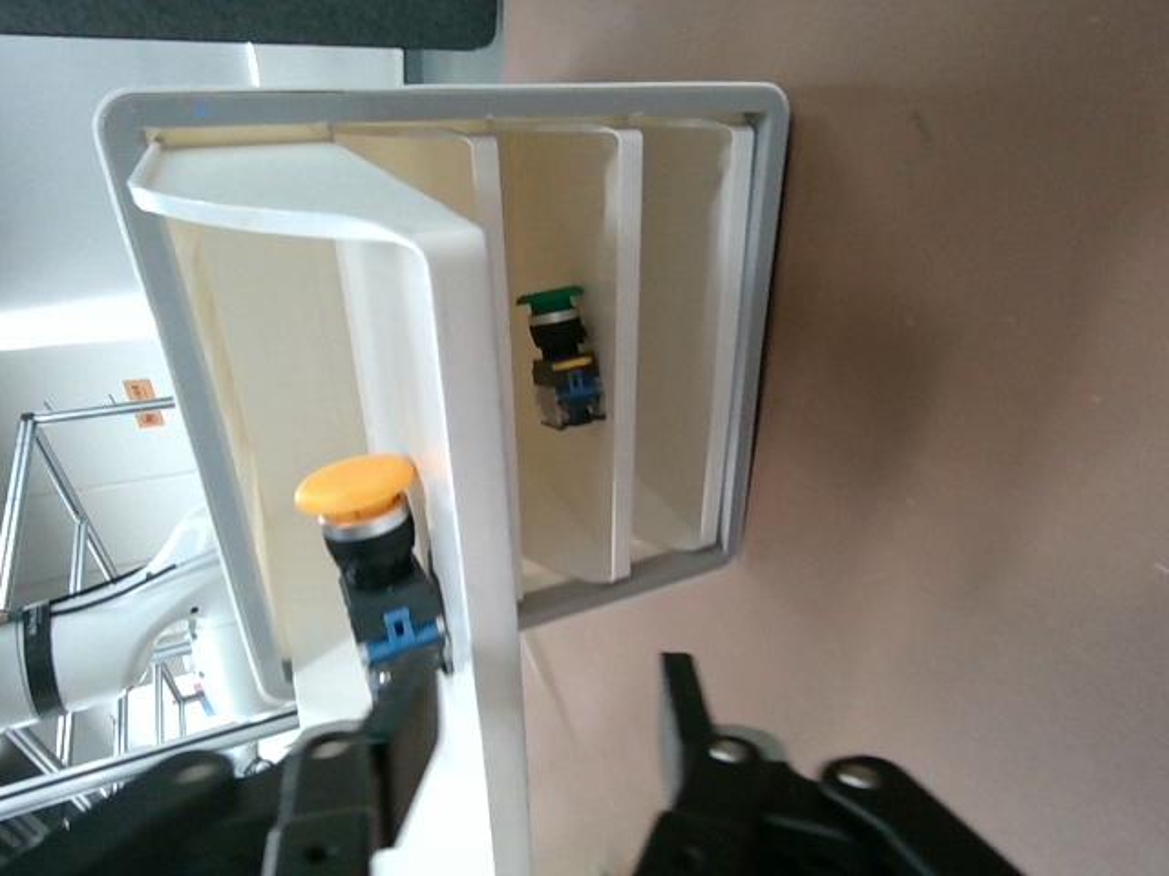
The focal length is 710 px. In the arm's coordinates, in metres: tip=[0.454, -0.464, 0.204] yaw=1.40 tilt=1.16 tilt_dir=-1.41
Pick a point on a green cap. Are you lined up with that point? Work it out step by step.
Green cap: at (550, 300)
Where the gripper would land if it went straight down: (1103, 517)
Gap right in the image ≈ -0.239 m
Gap up in the image ≈ 0.046 m
Image right, in the arm's axes = (cos(yaw), sin(yaw)) = (cos(1.40), sin(1.40)) = (0.170, 0.985)
Image up, in the arm's axes = (-sin(yaw), cos(yaw)) = (-0.985, 0.170)
Move = gap right · image right + gap up · image up = -0.239 · (0.170, 0.985) + 0.046 · (-0.985, 0.170) = (-0.086, -0.228) m
Target = tip + move = (0.454, -0.464) + (-0.086, -0.228) = (0.368, -0.692) m
Length of the move = √((-0.086)² + (-0.228)²) = 0.244 m
Lined up (within 0.02 m)? 0.244 ≥ 0.02, so no
